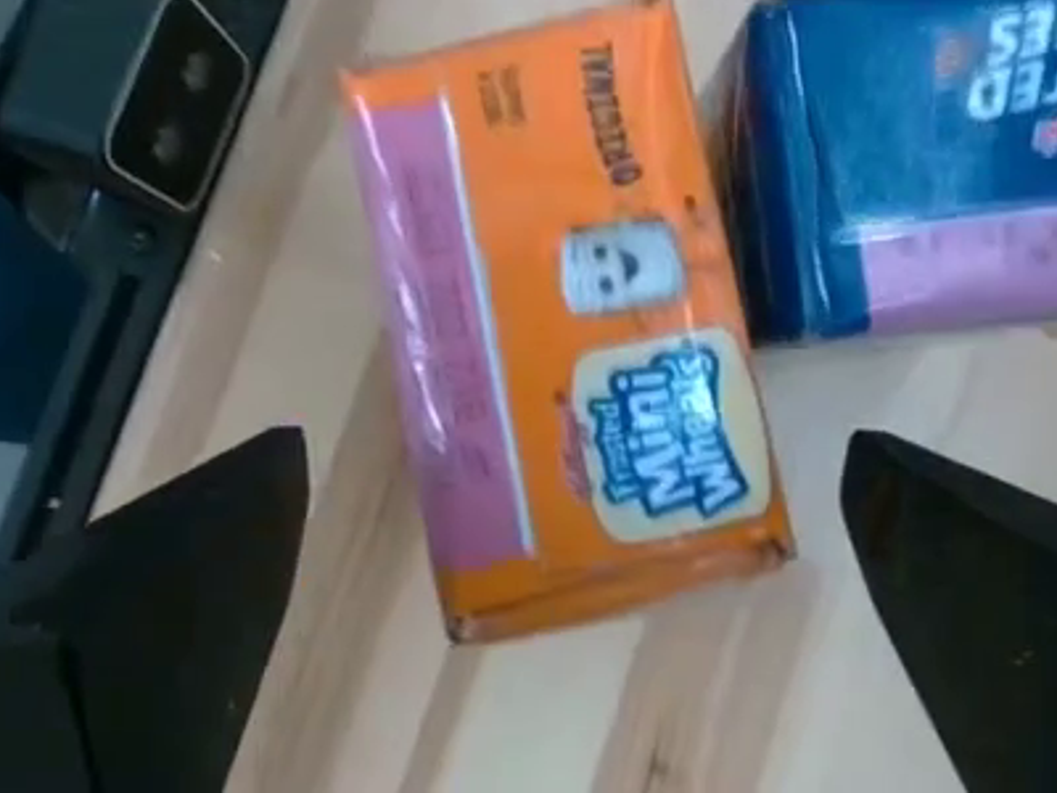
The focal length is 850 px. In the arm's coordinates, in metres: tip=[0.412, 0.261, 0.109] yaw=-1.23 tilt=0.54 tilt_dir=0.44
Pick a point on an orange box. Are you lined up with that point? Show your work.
Orange box: pixel (569, 450)
Where the gripper would land: (578, 467)
Offset right in the image ~ -0.002 m
Offset up in the image ~ 0.002 m
Image right, in the arm's axes = (cos(yaw), sin(yaw)) = (cos(-1.23), sin(-1.23)) = (0.334, -0.942)
Image up, in the arm's axes = (-sin(yaw), cos(yaw)) = (0.942, 0.334)
Move = offset right * image right + offset up * image up = -0.002 * (0.334, -0.942) + 0.002 * (0.942, 0.334) = (0.001, 0.003) m
Goal = tip + move = (0.412, 0.261) + (0.001, 0.003) = (0.413, 0.264) m
Distance to move = sqrt(0.001**2 + 0.003**2) = 0.003 m
Lined up (within 0.02 m)? 0.003 < 0.02, so yes
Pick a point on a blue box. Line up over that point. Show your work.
Blue box: pixel (1045, 133)
Where the gripper would land: (578, 467)
Offset right in the image ~ 0.054 m
Offset up in the image ~ 0.037 m
Image right, in the arm's axes = (cos(yaw), sin(yaw)) = (cos(-1.23), sin(-1.23)) = (0.334, -0.942)
Image up, in the arm's axes = (-sin(yaw), cos(yaw)) = (0.942, 0.334)
Move = offset right * image right + offset up * image up = 0.054 * (0.334, -0.942) + 0.037 * (0.942, 0.334) = (0.053, -0.039) m
Goal = tip + move = (0.412, 0.261) + (0.053, -0.039) = (0.465, 0.222) m
Distance to move = sqrt(0.053**2 + (-0.039)**2) = 0.066 m
Lined up to begin with (within 0.02 m)? 0.066 >= 0.02, so no
